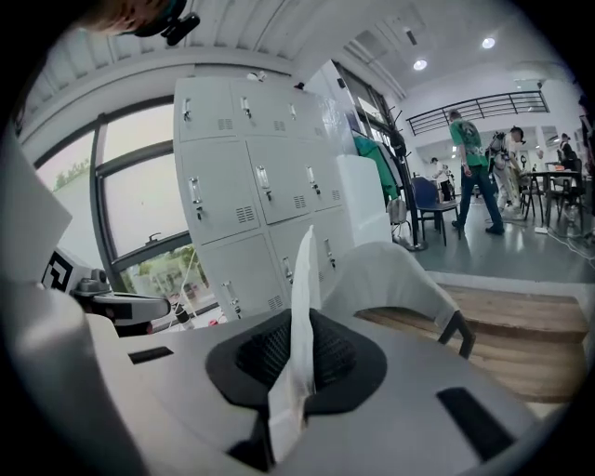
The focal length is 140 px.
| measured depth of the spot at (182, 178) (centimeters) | 44 |
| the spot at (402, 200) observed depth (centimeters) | 199 |
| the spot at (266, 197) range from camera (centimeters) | 64 |
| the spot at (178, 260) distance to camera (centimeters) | 98 |
